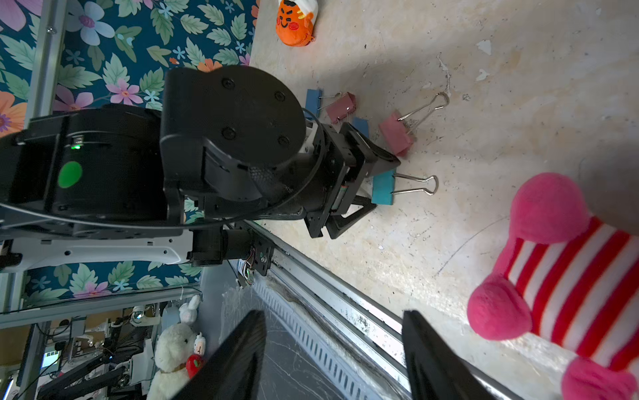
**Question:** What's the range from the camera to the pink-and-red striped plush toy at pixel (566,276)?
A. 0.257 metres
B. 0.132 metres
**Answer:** B.

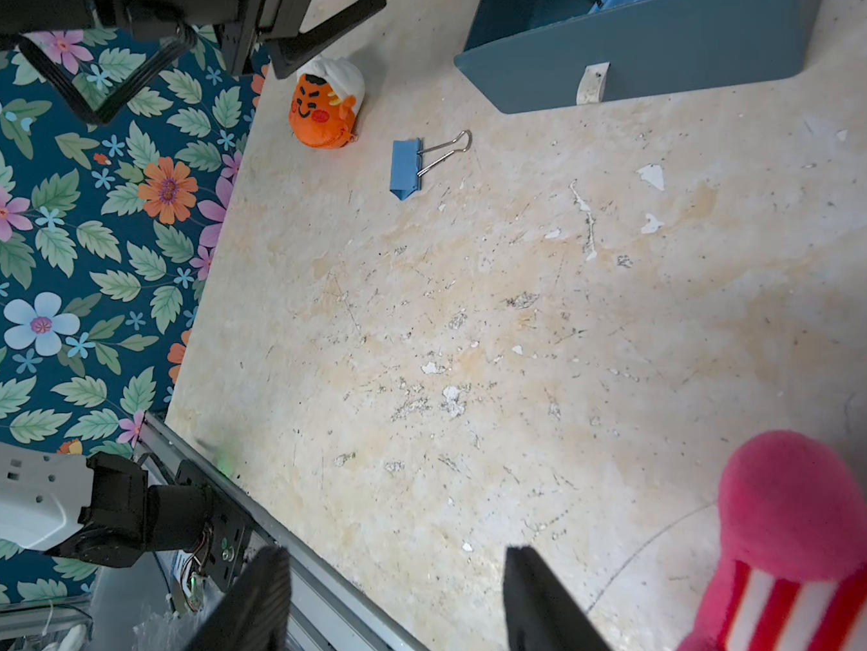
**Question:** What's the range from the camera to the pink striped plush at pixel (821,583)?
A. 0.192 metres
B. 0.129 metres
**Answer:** B.

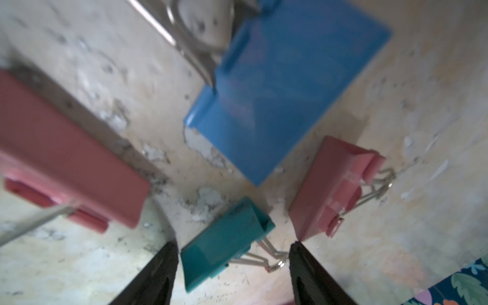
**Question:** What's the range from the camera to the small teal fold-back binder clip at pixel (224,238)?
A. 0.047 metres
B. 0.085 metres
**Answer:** B.

